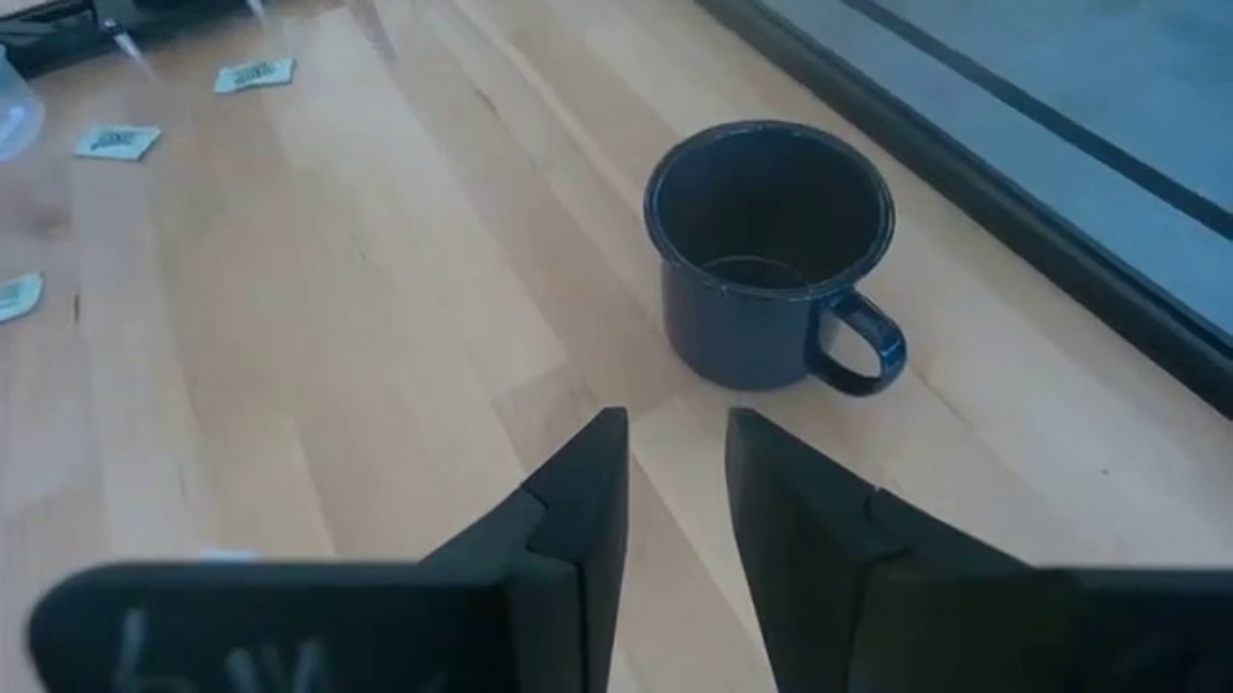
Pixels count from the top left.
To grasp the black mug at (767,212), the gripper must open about 9 cm.
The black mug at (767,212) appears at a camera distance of 32 cm.
